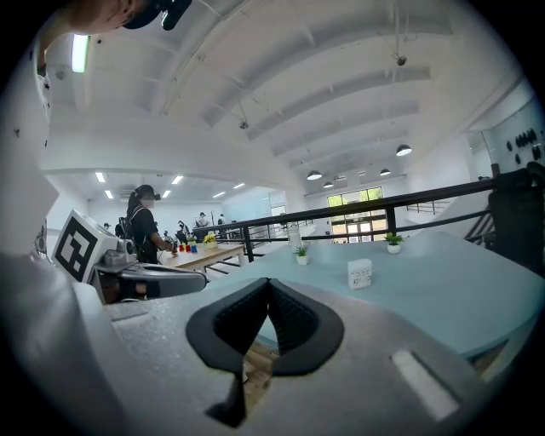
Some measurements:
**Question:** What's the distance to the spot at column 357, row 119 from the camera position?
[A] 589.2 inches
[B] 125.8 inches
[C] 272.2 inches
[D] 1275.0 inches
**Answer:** [B]

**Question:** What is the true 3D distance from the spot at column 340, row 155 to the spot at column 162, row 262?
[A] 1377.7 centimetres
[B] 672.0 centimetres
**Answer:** [B]

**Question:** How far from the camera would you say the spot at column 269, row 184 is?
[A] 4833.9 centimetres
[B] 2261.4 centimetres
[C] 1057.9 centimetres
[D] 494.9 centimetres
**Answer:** [D]

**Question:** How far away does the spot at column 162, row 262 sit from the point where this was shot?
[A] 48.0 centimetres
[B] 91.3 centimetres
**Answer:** [B]

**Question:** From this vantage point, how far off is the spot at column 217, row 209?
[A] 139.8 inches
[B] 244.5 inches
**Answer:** [B]

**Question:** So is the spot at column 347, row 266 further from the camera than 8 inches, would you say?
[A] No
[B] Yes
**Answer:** [B]

